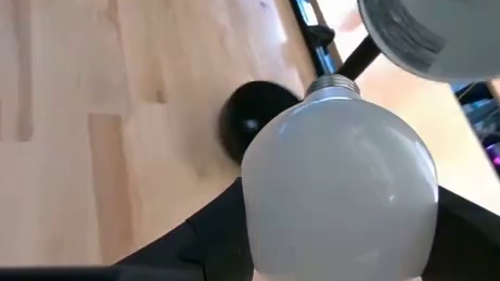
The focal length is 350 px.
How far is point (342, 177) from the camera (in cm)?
7.9
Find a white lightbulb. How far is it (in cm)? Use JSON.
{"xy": [340, 204], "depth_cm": 7.9}
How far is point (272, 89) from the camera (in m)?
0.476
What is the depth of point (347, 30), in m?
0.958
